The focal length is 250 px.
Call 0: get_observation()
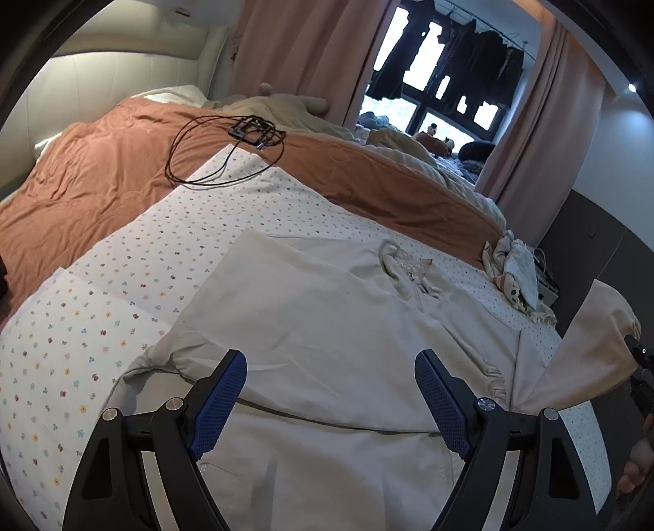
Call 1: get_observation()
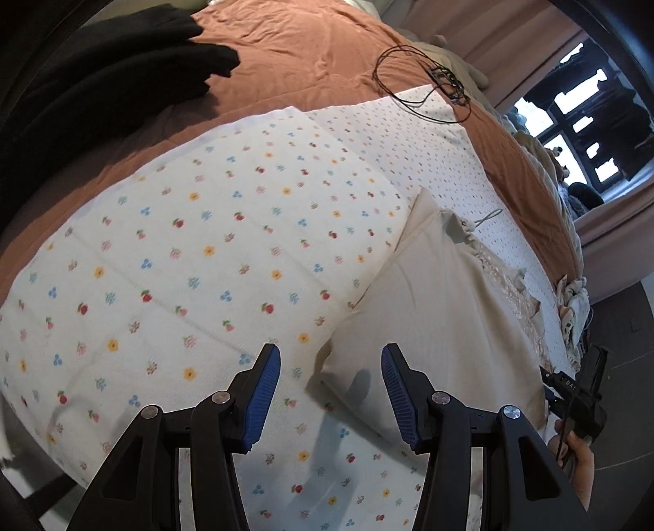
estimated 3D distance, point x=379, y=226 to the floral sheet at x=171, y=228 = 18 centimetres
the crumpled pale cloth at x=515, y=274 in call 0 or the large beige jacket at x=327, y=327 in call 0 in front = the large beige jacket
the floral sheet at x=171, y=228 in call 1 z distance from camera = 14 centimetres
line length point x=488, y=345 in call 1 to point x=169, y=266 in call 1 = 30 centimetres
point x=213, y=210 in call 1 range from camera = 16 centimetres
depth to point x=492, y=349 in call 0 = 39 centimetres
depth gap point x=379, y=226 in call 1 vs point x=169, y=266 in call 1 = 11 centimetres
